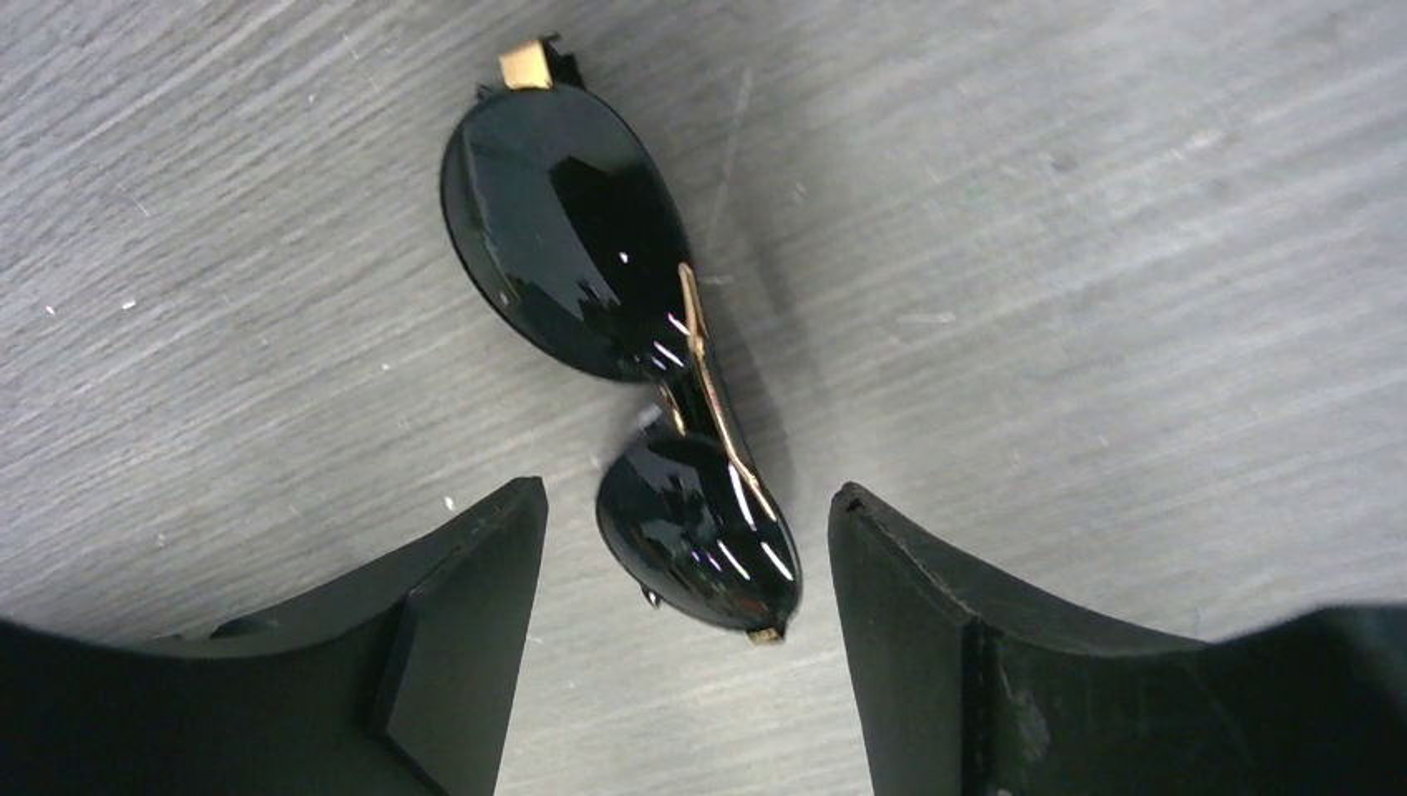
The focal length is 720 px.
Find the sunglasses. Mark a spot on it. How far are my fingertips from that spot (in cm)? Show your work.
Where the fingertips would meet: pixel (680, 494), depth ~ 14.9 cm
Sunglasses: pixel (619, 324), depth ~ 14.2 cm
Forward = object depth - fingertip depth = 14.2 - 14.9 = -0.7 cm
Right of the fingertips ~ -1.2 cm
Down from the fingertips ~ -3.4 cm
Distance = sqrt(forward**2 + right**2 + down**2) = sqrt((-0.7)**2 + (-1.2)**2 + (-3.4)**2) = 3.7 cm
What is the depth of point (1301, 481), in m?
0.170
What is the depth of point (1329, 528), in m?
0.175
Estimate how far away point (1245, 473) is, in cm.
17.0
